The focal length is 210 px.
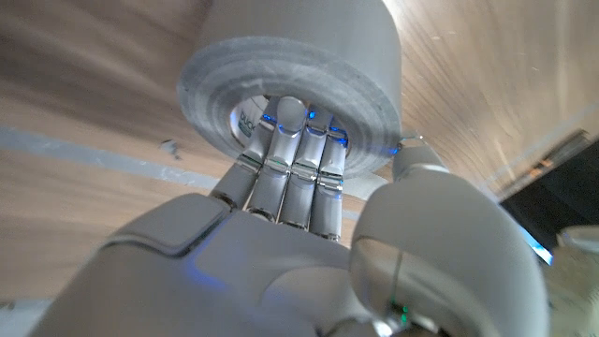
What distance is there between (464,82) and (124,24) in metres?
0.343

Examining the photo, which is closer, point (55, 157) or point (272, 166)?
point (272, 166)

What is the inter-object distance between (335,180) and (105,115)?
0.599ft

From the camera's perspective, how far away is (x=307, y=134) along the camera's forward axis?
0.113m

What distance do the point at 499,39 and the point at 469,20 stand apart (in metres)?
0.062

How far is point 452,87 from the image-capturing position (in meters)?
0.260

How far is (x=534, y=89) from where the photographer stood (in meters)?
0.321

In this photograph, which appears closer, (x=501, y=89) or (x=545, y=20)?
(x=545, y=20)

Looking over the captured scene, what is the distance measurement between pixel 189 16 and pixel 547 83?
1.603 ft

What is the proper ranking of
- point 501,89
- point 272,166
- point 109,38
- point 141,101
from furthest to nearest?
point 501,89, point 141,101, point 109,38, point 272,166

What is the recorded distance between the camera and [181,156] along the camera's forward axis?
204mm

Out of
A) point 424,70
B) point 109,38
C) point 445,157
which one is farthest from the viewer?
point 445,157

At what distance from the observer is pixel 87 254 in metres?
0.249

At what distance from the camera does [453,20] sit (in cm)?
20.1

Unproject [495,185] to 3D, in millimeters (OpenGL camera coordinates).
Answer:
(513, -24, -554)

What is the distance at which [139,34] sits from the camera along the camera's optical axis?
136 mm

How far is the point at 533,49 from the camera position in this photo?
0.858 feet

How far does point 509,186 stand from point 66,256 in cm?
94.0

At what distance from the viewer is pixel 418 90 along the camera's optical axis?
246 millimetres

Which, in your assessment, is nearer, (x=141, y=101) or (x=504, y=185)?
(x=141, y=101)

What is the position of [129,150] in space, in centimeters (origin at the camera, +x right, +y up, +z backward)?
(-15.4, 2.1, -18.4)

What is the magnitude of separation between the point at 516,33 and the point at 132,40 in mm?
375

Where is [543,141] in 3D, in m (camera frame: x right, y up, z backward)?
(0.538, 0.071, -0.466)
